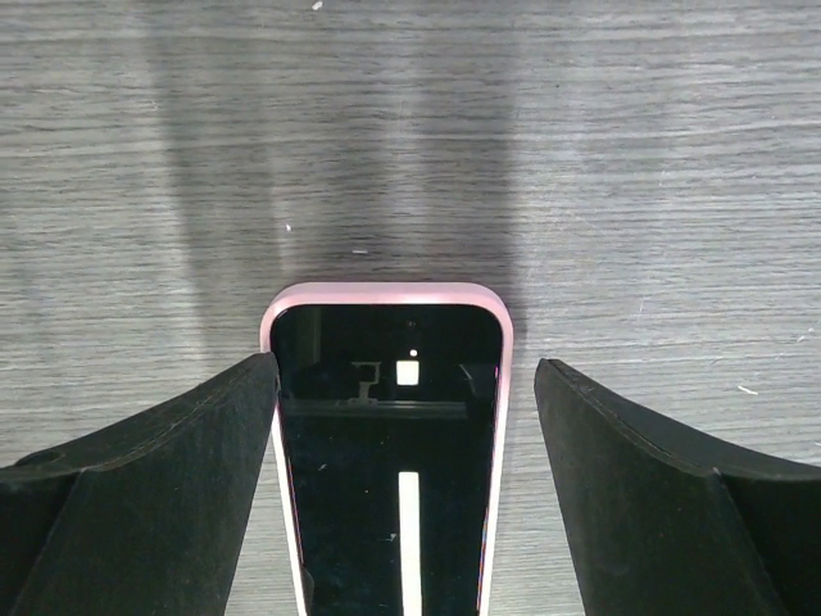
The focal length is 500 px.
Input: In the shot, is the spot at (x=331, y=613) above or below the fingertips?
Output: below
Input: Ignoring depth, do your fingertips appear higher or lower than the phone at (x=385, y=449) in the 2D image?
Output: higher
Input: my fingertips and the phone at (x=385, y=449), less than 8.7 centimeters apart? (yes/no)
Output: yes
